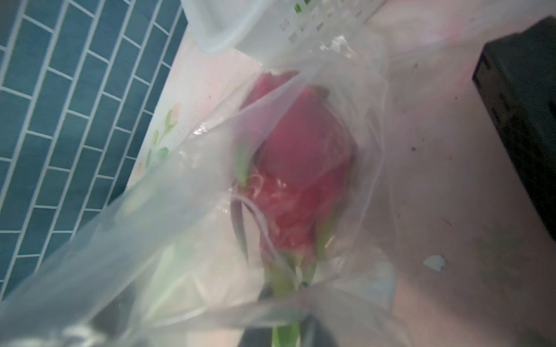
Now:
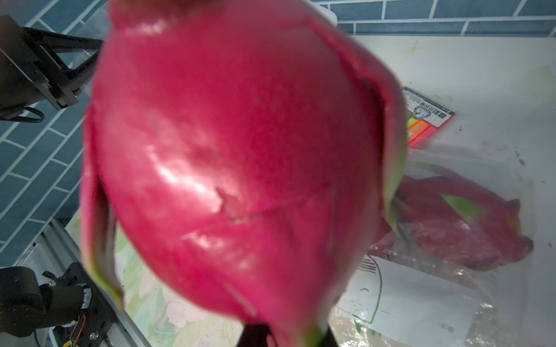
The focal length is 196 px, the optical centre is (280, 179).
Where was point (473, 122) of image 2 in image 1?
out of view
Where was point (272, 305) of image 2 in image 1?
moved
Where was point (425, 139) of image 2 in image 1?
out of view
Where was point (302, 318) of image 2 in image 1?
moved
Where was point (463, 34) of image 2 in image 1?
out of view
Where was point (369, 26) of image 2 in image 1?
out of view
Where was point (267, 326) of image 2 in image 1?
moved
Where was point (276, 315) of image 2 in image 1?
moved
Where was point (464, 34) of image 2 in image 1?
out of view
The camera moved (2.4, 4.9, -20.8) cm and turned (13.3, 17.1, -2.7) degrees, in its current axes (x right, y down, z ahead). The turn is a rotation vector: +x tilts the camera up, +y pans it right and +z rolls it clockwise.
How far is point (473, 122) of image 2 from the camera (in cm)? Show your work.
In image 1: out of view, so can't triangulate
Estimated depth ≈ 30.5 cm
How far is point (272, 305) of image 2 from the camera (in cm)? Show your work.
In image 1: it moved, so can't triangulate
Estimated depth ≈ 6.2 cm
